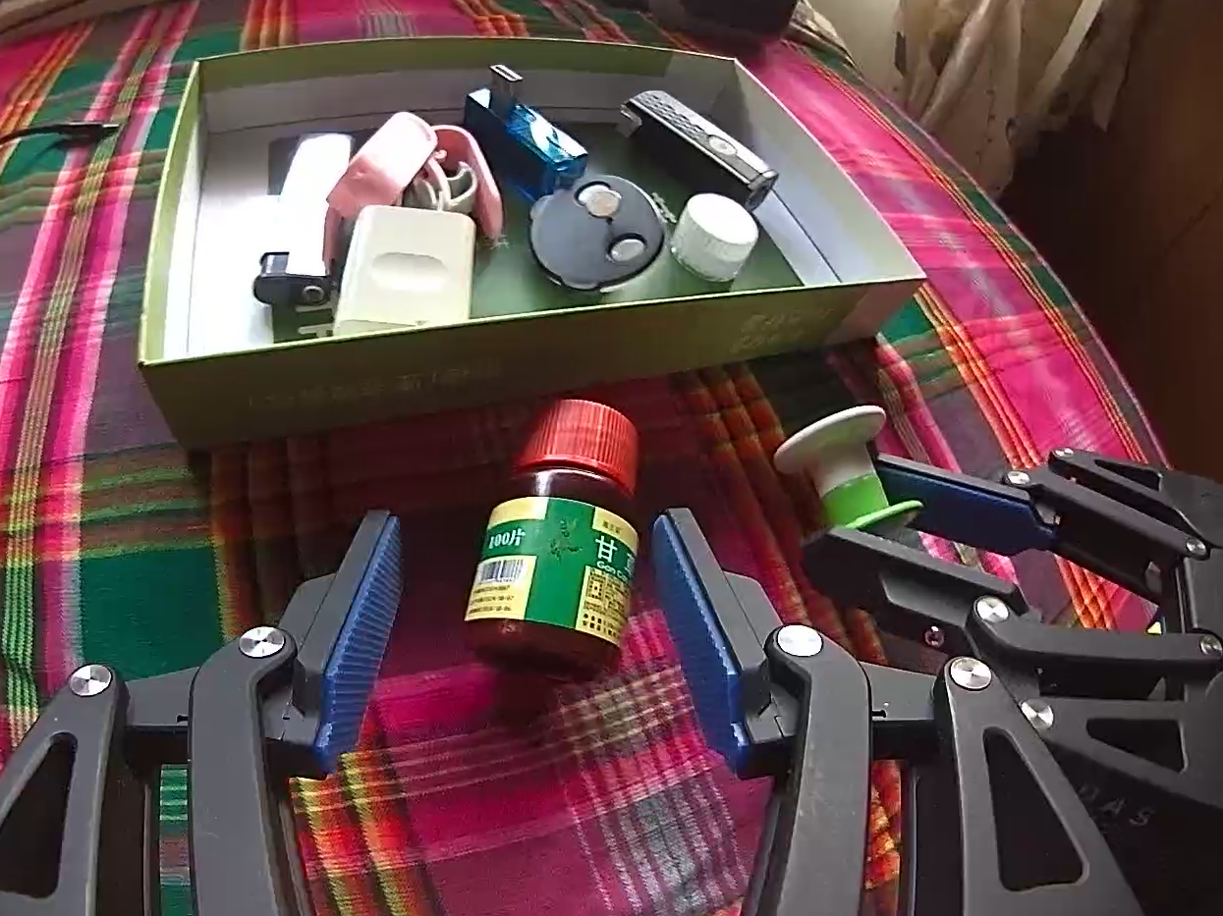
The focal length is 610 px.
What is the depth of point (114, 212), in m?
0.175
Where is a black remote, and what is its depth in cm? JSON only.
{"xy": [686, 141], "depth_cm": 21.8}
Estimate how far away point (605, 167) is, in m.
0.231
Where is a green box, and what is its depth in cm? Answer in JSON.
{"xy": [222, 380], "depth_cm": 11.5}
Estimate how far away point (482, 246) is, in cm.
19.1
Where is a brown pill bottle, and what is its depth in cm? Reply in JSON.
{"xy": [550, 589], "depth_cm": 10.2}
